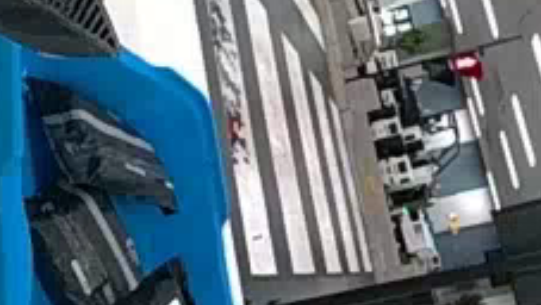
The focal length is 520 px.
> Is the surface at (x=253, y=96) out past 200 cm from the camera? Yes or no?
Yes
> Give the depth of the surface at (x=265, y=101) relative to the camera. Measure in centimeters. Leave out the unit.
362
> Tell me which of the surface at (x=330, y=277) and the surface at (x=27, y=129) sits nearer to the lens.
surface at (x=27, y=129)
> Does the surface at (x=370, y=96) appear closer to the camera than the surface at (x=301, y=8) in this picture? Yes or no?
No
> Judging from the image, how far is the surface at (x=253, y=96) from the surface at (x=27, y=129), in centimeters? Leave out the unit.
304
